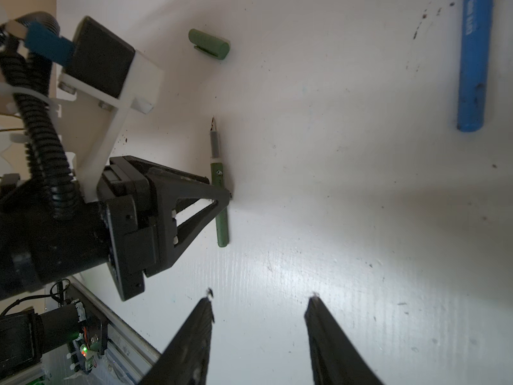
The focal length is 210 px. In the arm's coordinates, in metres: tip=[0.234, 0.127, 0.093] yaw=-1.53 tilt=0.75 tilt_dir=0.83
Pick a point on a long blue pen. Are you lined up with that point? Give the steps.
Long blue pen: pixel (473, 66)
Spot straight below the gripper: (318, 260)
Gap right in the image: about 0.088 m
Gap up in the image: about 0.110 m
Image right, in the arm's axes = (cos(yaw), sin(yaw)) = (cos(-1.53), sin(-1.53)) = (0.041, -0.999)
Image up, in the arm's axes = (-sin(yaw), cos(yaw)) = (0.999, 0.041)
Move = gap right * image right + gap up * image up = 0.088 * (0.041, -0.999) + 0.110 * (0.999, 0.041) = (0.113, -0.083) m
New position = tip + move = (0.234, 0.127) + (0.113, -0.083) = (0.347, 0.044) m
Length of the move = sqrt(0.113^2 + (-0.083)^2) = 0.140 m
Lined up (within 0.02 m)? 0.140 >= 0.02, so no
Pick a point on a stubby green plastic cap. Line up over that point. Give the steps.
Stubby green plastic cap: pixel (209, 44)
Spot straight below the gripper: (318, 260)
Gap right in the image: about -0.103 m
Gap up in the image: about 0.190 m
Image right, in the arm's axes = (cos(yaw), sin(yaw)) = (cos(-1.53), sin(-1.53)) = (0.041, -0.999)
Image up, in the arm's axes = (-sin(yaw), cos(yaw)) = (0.999, 0.041)
Move = gap right * image right + gap up * image up = -0.103 * (0.041, -0.999) + 0.190 * (0.999, 0.041) = (0.186, 0.111) m
New position = tip + move = (0.234, 0.127) + (0.186, 0.111) = (0.420, 0.238) m
Length of the move = sqrt(0.186^2 + 0.111^2) = 0.217 m
Lined up to begin with (within 0.02 m)? 0.217 >= 0.02, so no
